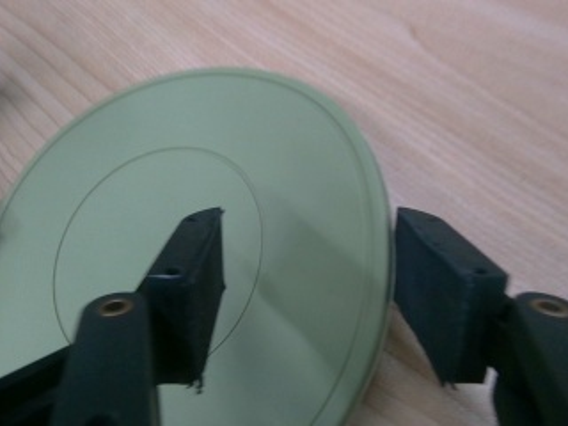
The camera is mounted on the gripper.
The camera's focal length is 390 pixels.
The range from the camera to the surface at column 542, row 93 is 14 cm.
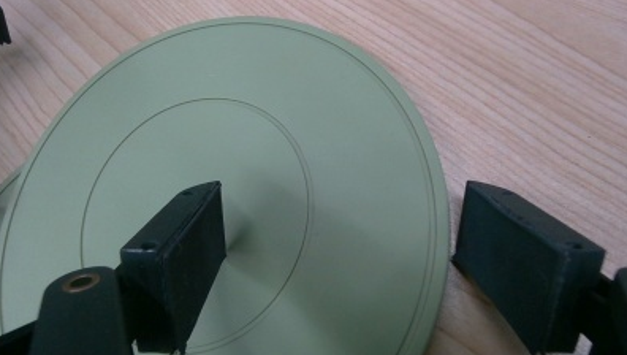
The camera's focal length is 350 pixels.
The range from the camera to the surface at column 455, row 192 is 11 cm.
